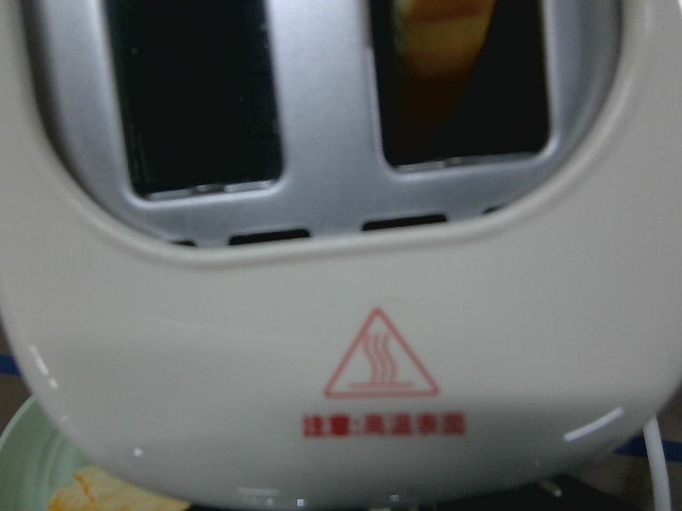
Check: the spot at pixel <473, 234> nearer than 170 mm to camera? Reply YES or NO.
YES
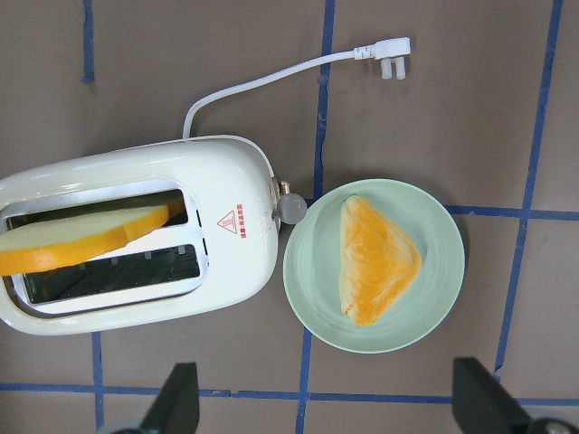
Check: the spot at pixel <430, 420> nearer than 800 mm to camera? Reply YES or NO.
YES
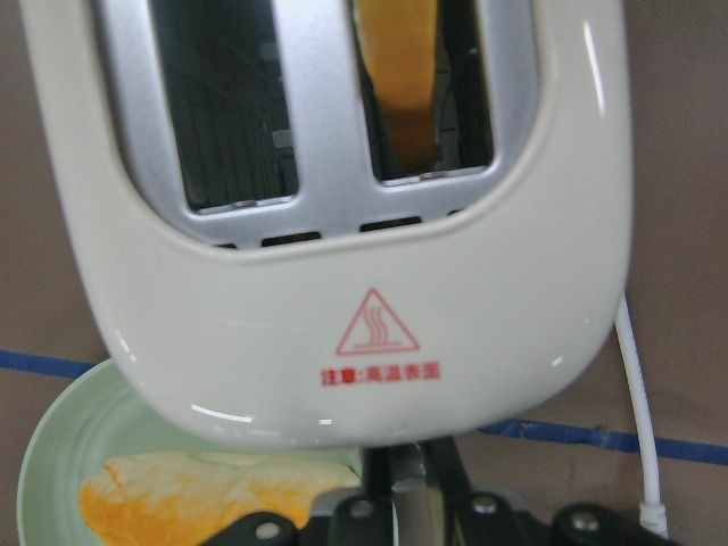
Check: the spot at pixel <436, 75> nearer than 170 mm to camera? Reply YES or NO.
YES
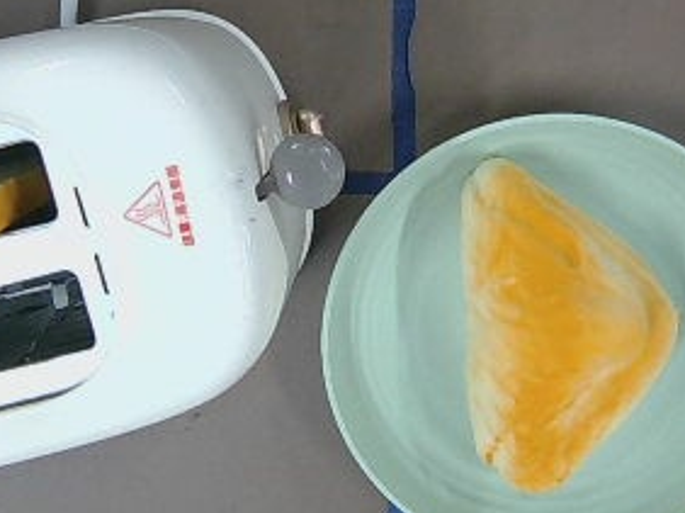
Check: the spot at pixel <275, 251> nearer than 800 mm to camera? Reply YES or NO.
YES
